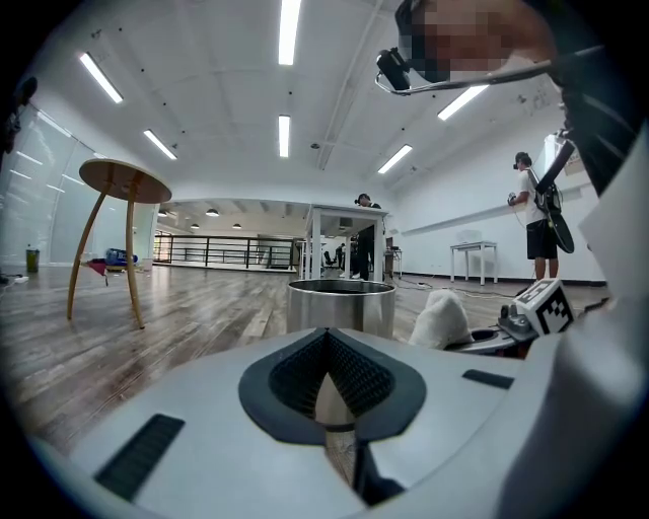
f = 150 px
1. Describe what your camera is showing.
A gripper with dark textured fingers is at a shiny round metal container in a bright, wood-floored room with a round wooden stool, white tables and several people.
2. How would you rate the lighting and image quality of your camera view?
The room is brightly lit by ceiling lights, but the wide-angle view is distorted with dark corners and looks a little soft.
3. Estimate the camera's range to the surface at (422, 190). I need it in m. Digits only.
4.07
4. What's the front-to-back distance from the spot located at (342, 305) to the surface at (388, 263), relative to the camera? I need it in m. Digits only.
5.17
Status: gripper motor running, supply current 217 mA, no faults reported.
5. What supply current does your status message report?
217 mA
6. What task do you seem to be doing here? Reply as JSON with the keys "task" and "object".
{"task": "gripping or handling a metal container", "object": "shiny round metal container"}
